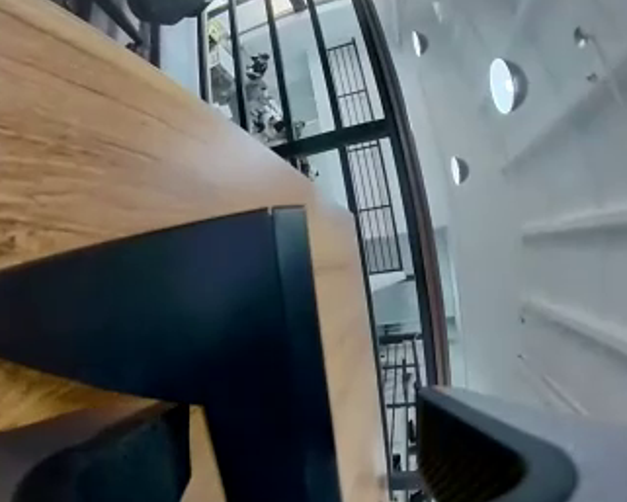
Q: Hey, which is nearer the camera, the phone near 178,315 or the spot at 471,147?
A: The phone near 178,315.
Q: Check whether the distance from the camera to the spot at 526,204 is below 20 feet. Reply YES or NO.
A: YES.
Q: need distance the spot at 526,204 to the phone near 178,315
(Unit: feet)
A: 17.6 feet.
